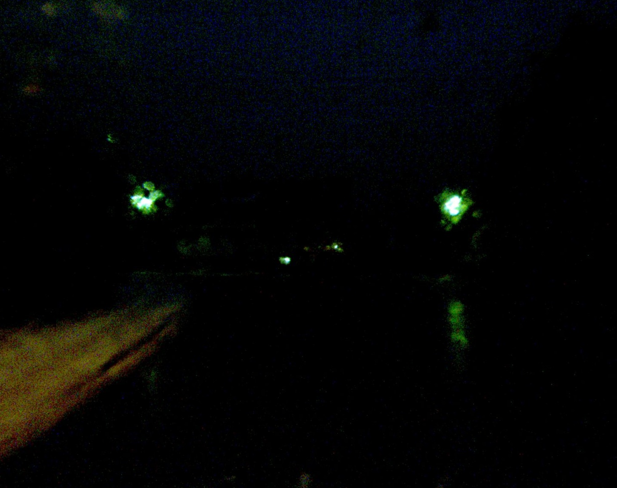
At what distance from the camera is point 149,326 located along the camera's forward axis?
9.49m

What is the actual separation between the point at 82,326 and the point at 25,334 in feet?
4.09

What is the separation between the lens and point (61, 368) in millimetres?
6026

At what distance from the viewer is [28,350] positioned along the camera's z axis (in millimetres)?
6797

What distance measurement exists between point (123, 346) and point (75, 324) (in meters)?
2.22

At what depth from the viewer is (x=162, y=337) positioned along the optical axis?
8.83m

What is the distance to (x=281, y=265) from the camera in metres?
39.1

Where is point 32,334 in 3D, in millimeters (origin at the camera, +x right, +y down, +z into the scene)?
(-5372, 1773, 8085)

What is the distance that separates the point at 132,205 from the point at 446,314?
38.9 m

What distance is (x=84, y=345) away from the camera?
23.8ft

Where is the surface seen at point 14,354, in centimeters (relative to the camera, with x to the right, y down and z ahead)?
(-458, 173, 645)

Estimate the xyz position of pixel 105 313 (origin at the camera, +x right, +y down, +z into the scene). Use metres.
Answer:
(-5.42, 1.86, 11.12)

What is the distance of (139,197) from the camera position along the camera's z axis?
46.6m

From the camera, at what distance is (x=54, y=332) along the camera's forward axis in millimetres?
8255

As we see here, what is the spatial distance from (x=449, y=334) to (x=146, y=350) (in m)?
5.78

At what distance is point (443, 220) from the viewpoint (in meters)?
58.0
